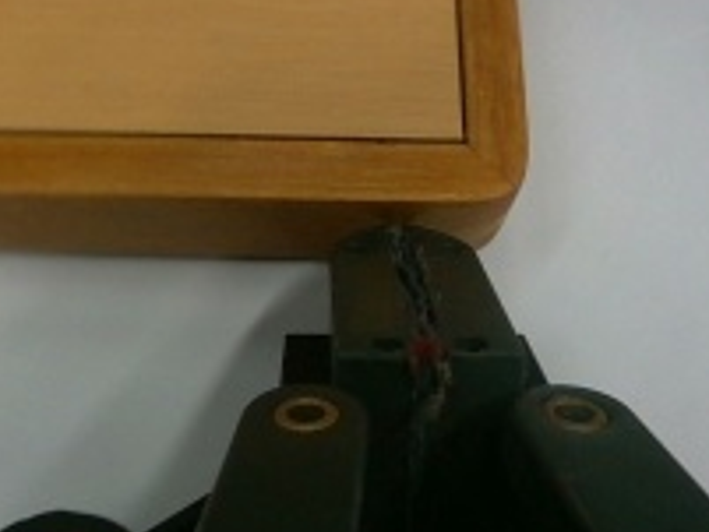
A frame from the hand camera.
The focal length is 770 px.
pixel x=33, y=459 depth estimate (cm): 10.3
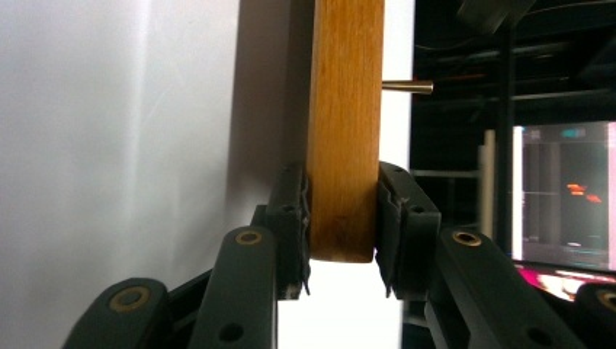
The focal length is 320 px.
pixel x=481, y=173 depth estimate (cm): 120.5
